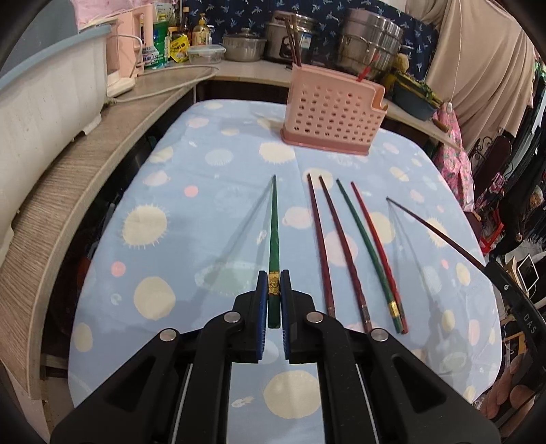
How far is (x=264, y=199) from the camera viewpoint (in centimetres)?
27.5

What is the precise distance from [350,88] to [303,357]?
1.183 ft

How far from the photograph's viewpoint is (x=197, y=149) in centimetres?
32.3

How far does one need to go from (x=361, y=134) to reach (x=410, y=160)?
0.195 metres

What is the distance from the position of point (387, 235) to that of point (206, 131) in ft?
1.178

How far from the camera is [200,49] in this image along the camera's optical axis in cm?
54.2

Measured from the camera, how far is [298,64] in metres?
0.286

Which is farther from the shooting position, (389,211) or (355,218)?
(389,211)

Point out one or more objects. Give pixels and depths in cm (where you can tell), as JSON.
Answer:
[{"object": "green chopstick", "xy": [273, 232]}, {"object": "tablecloth", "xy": [212, 191], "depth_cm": 27.2}, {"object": "pink holder", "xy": [332, 118], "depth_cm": 32.5}]

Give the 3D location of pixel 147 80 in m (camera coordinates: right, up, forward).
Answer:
(-0.341, 0.380, 0.394)

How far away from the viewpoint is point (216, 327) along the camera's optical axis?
0.066 metres

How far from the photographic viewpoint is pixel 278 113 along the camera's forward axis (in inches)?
17.81

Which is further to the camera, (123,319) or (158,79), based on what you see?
(158,79)

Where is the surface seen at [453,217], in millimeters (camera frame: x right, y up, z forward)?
(390, 9, 331)

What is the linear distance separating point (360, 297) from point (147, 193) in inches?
11.91

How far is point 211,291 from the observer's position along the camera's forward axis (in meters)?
0.195

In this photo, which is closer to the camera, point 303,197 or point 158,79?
point 303,197

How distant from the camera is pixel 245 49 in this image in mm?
627
